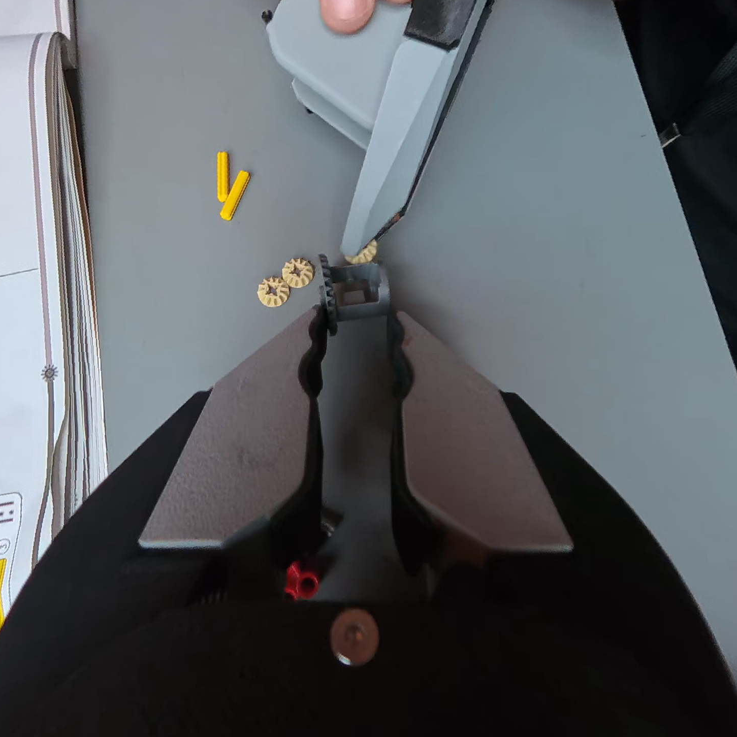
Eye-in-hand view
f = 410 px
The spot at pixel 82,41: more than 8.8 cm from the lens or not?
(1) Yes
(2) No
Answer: (1)
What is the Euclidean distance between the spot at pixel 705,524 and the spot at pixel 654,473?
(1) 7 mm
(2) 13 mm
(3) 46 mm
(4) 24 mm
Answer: (4)
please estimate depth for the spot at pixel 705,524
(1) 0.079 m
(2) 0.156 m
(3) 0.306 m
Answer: (2)
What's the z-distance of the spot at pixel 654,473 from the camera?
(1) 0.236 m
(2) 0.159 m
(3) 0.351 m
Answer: (2)
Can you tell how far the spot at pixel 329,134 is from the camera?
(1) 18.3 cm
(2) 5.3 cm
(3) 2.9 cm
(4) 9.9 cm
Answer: (1)
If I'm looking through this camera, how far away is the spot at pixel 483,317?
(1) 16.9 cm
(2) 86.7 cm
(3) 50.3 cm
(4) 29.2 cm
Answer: (1)
